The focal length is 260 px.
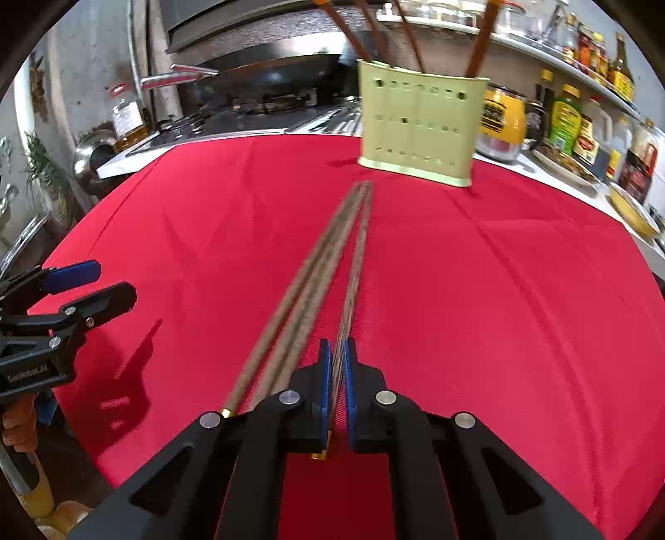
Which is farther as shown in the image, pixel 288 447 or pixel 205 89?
pixel 205 89

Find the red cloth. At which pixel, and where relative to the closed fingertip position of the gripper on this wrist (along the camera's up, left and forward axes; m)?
(478, 291), offset (0.031, -0.098, 0.029)

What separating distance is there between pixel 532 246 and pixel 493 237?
0.150ft

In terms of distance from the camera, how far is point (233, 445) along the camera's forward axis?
0.06m

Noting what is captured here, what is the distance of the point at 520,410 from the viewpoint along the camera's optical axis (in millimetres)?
102

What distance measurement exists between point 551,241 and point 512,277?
9.8 cm

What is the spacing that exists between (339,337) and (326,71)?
64.6 centimetres

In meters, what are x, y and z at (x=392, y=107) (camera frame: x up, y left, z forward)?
(0.188, -0.061, 0.221)

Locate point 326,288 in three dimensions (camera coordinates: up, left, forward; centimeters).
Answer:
(-0.3, 0.6, 16.1)

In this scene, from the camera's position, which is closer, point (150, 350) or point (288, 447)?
point (288, 447)

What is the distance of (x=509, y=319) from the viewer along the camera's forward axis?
142 millimetres

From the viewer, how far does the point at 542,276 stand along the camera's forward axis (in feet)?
0.54

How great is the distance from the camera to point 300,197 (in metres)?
0.24

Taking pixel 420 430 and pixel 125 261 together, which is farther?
pixel 125 261

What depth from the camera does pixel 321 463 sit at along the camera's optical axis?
97 mm

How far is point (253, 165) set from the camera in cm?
30.8

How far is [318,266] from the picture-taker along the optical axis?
0.573 feet

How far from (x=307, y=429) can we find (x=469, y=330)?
0.12m
